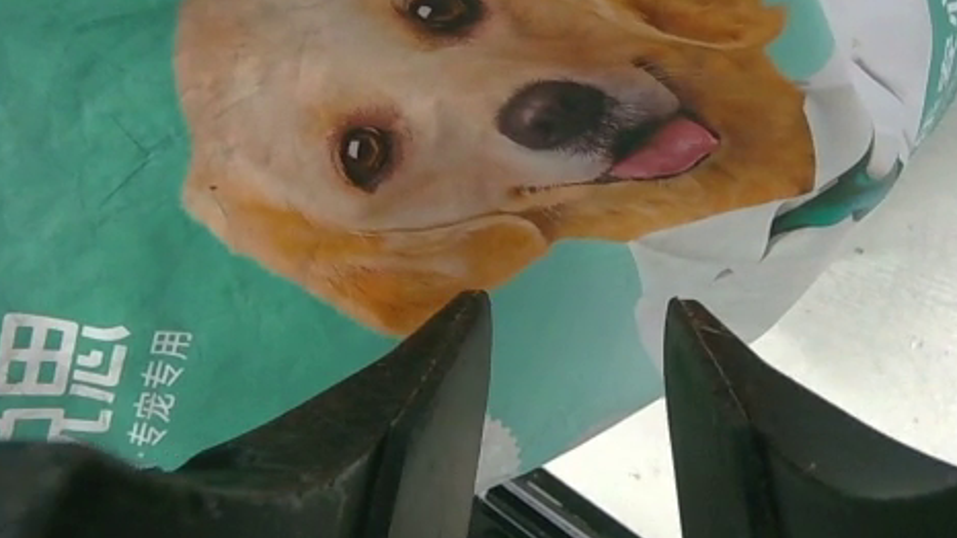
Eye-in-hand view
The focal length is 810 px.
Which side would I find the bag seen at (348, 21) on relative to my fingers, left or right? left
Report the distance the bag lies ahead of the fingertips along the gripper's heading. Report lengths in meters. 0.02 m
